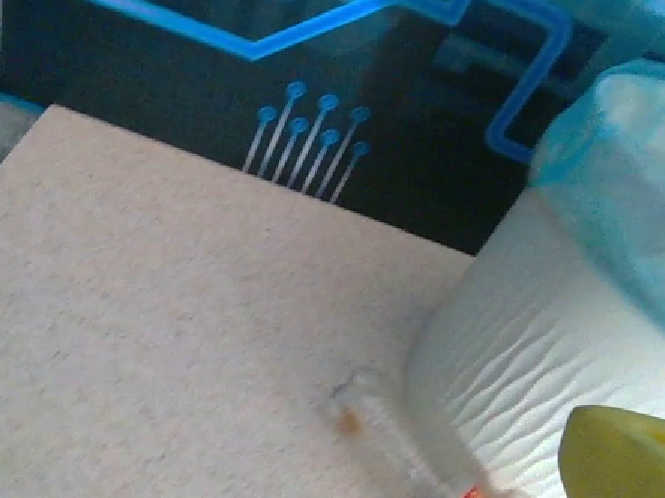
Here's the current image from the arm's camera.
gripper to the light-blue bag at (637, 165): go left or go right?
right
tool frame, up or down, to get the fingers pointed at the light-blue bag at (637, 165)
down
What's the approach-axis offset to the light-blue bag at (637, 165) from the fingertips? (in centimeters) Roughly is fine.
roughly 24 cm
